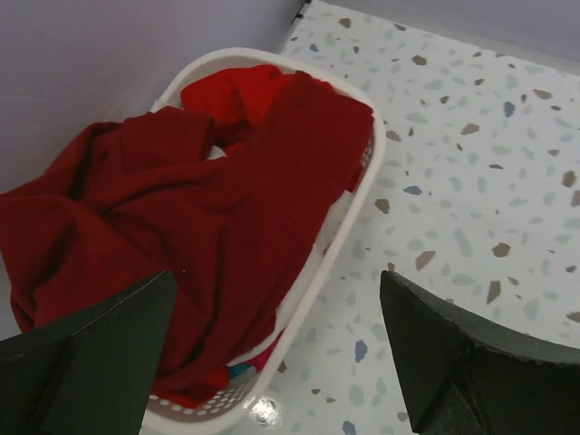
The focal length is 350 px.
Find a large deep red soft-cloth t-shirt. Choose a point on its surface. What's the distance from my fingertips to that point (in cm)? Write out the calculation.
Where the fingertips would meet: at (276, 278), depth: about 14.8 cm
Large deep red soft-cloth t-shirt: at (131, 203), depth: about 25.3 cm
Forward = object depth - fingertip depth = 25.3 - 14.8 = 10.5 cm
Right of the fingertips: about -11.0 cm
Down from the fingertips: about -3.7 cm
Total distance = sqrt(forward^2 + right^2 + down^2) = sqrt(10.5^2 + (-11.0)^2 + (-3.7)^2) = 15.7 cm
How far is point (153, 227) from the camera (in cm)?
25.0
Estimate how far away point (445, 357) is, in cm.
8.6
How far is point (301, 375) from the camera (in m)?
0.357
